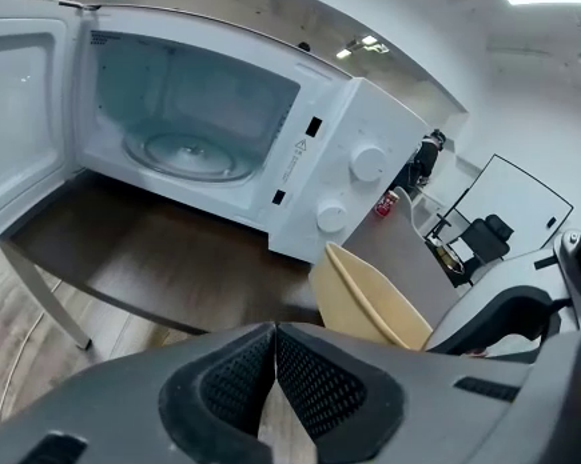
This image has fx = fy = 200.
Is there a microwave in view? Yes.
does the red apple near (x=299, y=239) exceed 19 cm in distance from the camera Red apple not found.
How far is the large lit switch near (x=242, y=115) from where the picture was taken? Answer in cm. Not visible.
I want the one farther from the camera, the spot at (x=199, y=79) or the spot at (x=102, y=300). The spot at (x=199, y=79).
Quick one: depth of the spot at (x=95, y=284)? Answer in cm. Approximately 15.5 cm.
